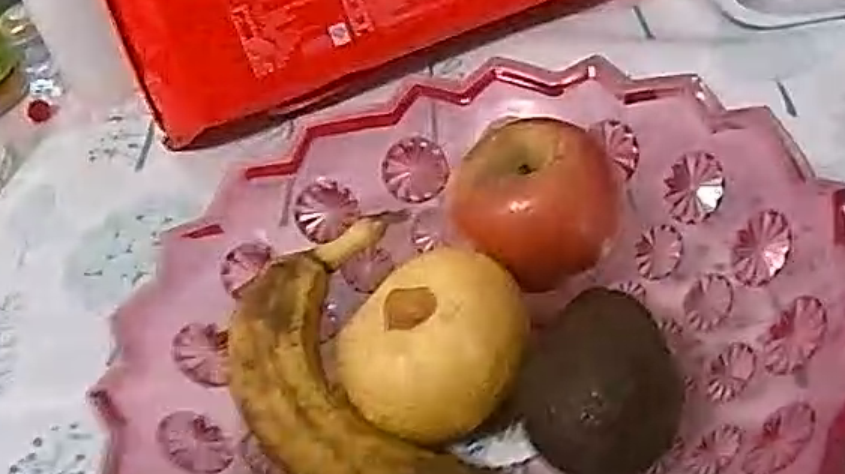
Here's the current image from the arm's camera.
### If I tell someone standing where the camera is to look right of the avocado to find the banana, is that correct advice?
no

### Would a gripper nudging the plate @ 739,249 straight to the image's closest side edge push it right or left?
right

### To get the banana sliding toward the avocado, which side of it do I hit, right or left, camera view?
left

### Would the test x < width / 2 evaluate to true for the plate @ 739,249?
no

